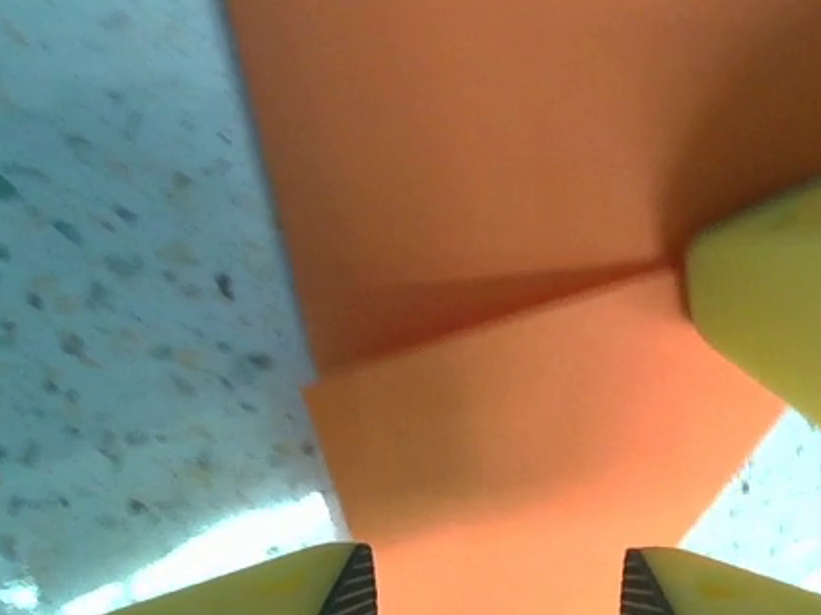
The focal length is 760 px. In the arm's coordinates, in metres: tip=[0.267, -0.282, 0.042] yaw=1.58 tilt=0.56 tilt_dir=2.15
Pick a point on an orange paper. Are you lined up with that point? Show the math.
Orange paper: at (516, 450)
Where the gripper would land: (428, 507)
Offset right in the image ~ 0.013 m
Offset up in the image ~ 0.008 m
Image right, in the arm's axes = (cos(yaw), sin(yaw)) = (cos(1.58), sin(1.58)) = (-0.009, 1.000)
Image up, in the arm's axes = (-sin(yaw), cos(yaw)) = (-1.000, -0.009)
Move = offset right * image right + offset up * image up = 0.013 * (-0.009, 1.000) + 0.008 * (-1.000, -0.009) = (-0.008, 0.013) m
Goal = tip + move = (0.267, -0.282) + (-0.008, 0.013) = (0.259, -0.269) m
Distance to move = sqrt((-0.008)**2 + 0.013**2) = 0.015 m
Lined up (within 0.02 m)? 0.015 < 0.02, so yes
